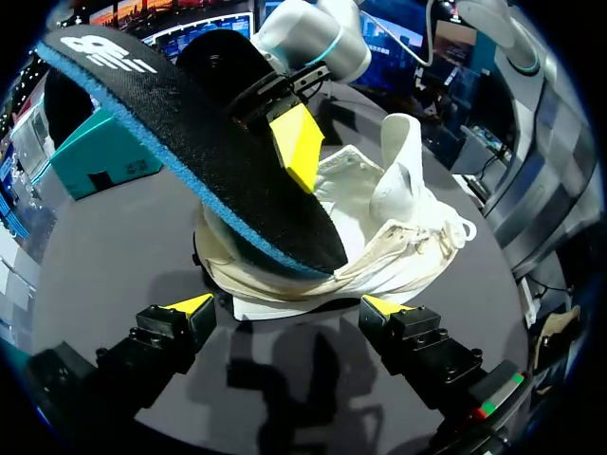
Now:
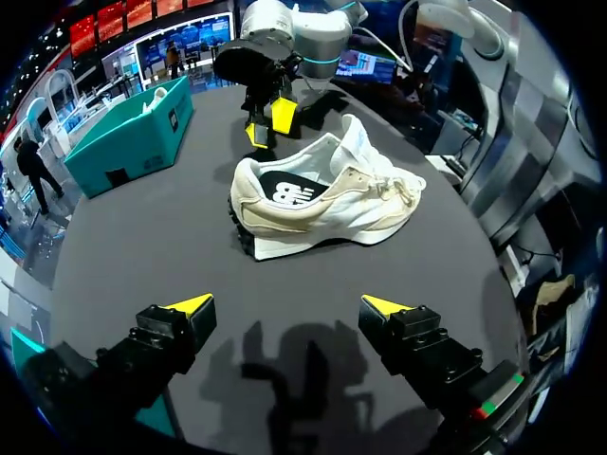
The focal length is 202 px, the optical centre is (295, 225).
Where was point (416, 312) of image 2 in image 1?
on the gripper
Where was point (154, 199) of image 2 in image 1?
[131, 214]
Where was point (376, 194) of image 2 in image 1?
[412, 251]
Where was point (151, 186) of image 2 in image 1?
[132, 196]
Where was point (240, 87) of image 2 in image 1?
hidden
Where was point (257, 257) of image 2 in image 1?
[238, 318]
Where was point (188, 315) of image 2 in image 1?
on the gripper
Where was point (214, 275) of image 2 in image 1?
hidden
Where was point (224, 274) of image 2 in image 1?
hidden
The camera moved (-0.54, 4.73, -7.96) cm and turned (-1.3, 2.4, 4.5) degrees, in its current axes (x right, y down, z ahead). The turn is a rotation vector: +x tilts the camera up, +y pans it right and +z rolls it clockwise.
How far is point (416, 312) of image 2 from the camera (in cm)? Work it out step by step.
In image 1: it moves with the camera, so can't triangulate
Depth ≈ 7.1 cm
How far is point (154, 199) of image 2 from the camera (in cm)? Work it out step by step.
In image 1: (131, 214)
Lens distortion: too large to triangulate
Depth ≈ 31.4 cm
